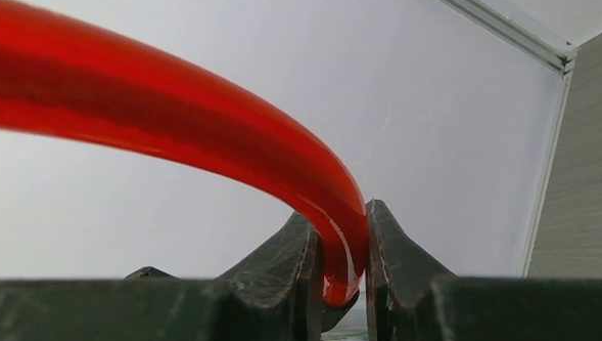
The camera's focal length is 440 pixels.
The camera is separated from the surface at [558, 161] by 73.1 centimeters.
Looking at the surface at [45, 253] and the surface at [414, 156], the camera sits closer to the surface at [45, 253].
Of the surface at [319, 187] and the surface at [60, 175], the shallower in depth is the surface at [319, 187].
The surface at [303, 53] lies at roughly 77.1 centimeters from the camera.
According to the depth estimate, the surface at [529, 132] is 84.7 centimeters from the camera.
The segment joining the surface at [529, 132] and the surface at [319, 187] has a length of 89.6 centimeters.
